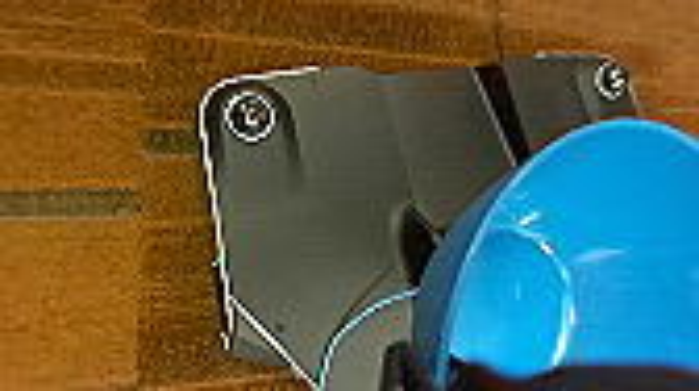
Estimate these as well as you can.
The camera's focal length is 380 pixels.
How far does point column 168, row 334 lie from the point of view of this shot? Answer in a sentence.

From the lens, point column 168, row 334 is about 64 cm away.

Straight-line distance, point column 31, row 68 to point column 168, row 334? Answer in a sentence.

The estimated distance from point column 168, row 334 to point column 31, row 68 is 51 cm.

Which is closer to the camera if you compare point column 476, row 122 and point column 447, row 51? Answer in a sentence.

Point column 476, row 122 and point column 447, row 51 differ in depth, and the closer of them is point column 476, row 122.

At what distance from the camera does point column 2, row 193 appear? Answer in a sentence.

The estimated depth of point column 2, row 193 from the camera is 61 cm.

